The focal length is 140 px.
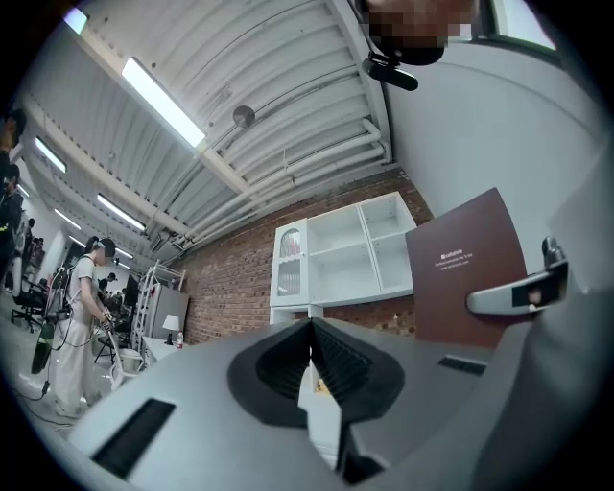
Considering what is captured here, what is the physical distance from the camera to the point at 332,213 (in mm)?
1069

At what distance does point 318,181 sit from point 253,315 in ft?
5.272

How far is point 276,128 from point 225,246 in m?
1.840

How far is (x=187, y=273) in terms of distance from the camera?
98.66 inches

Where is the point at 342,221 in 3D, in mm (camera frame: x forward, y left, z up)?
(1137, -284, 198)

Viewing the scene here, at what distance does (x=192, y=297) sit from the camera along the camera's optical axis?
2047mm

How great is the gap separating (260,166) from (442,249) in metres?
2.051

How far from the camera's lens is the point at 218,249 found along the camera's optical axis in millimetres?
2237

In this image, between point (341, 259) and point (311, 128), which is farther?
point (311, 128)

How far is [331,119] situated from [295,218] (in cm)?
119.2

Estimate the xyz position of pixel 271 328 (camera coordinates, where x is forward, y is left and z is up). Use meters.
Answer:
(0.089, 0.025, -0.057)

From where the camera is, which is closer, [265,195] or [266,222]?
[265,195]

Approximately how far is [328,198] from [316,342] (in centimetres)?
164.5

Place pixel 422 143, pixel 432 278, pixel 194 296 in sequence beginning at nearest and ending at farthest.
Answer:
pixel 432 278, pixel 422 143, pixel 194 296

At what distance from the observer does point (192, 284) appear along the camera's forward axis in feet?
7.296

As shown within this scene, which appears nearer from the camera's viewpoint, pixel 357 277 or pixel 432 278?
pixel 432 278

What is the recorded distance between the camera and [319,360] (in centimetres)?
9.2

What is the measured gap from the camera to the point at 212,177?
177.9cm

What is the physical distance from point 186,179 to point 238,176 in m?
0.886

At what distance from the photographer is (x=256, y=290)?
1.476 meters

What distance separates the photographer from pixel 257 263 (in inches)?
64.93

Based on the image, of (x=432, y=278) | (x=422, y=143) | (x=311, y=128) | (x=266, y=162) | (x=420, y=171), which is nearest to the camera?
(x=432, y=278)

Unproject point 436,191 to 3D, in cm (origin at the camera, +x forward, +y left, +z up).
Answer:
(83.5, -97.0, 40.8)
